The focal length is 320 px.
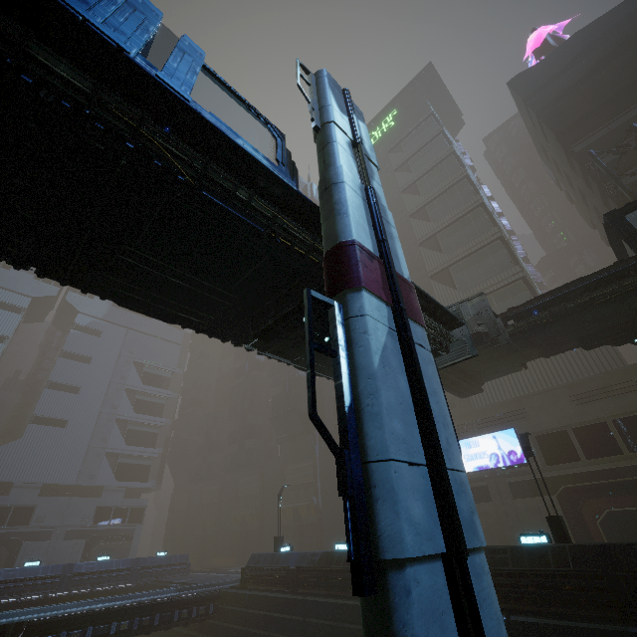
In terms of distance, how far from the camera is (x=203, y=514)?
56625mm

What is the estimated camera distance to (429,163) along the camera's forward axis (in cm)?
4819

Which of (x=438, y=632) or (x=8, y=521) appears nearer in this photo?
(x=438, y=632)

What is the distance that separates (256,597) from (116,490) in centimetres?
4667

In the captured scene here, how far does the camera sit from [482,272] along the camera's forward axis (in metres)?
36.1

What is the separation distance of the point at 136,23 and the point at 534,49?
50644mm

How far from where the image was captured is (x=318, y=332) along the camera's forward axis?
6781 mm

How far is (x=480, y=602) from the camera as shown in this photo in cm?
367

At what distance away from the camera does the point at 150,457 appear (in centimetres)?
6175

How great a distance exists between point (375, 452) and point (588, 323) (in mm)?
18339

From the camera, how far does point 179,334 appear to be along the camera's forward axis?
76.9 m

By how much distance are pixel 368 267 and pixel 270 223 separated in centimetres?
255

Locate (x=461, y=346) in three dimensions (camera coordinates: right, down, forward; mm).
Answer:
(5104, 1014, 11383)

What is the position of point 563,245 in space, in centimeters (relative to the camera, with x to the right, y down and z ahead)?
(5368, -1601, 6969)

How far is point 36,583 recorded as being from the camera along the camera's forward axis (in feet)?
92.3

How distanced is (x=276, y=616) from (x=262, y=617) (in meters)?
1.48

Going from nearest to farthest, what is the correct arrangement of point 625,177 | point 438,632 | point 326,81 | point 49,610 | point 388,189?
point 438,632 < point 326,81 < point 49,610 < point 625,177 < point 388,189

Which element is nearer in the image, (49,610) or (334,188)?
(334,188)

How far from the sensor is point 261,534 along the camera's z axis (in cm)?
4466

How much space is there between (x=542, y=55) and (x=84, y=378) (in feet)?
275

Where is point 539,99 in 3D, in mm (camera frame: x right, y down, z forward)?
(22858, -22653, 32875)

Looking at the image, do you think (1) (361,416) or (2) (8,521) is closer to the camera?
(1) (361,416)

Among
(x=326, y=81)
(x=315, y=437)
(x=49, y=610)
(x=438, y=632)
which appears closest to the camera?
(x=438, y=632)
